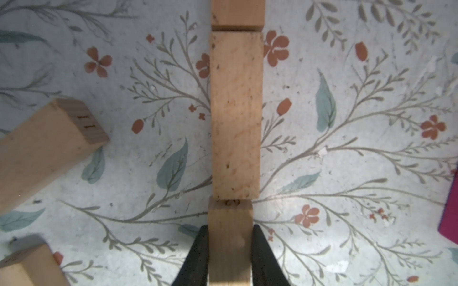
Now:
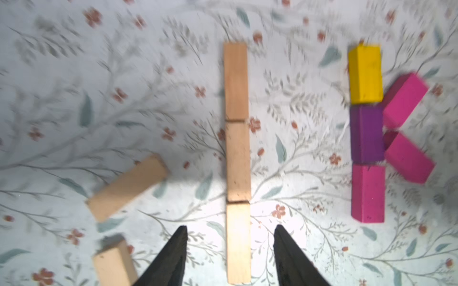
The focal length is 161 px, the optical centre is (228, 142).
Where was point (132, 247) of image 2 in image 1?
[60, 256]
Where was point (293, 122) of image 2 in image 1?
[359, 45]
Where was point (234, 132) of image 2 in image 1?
[230, 56]
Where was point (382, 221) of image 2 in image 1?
out of view
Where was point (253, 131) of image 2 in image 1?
[272, 62]
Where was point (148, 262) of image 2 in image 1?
[89, 276]
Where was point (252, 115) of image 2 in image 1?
[273, 25]
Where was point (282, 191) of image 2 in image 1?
[317, 183]
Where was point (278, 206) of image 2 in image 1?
[306, 207]
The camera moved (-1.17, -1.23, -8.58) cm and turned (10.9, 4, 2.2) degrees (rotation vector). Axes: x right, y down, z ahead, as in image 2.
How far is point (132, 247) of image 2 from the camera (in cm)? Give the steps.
Match in image 1: (60, 256)
Lens distortion: small, but non-square pixels can throw off triangulation
Depth ≈ 16.6 cm
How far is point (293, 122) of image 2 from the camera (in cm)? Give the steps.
Match in image 1: (359, 45)
Lens distortion: small, but non-square pixels can throw off triangulation
Depth ≈ 18.3 cm
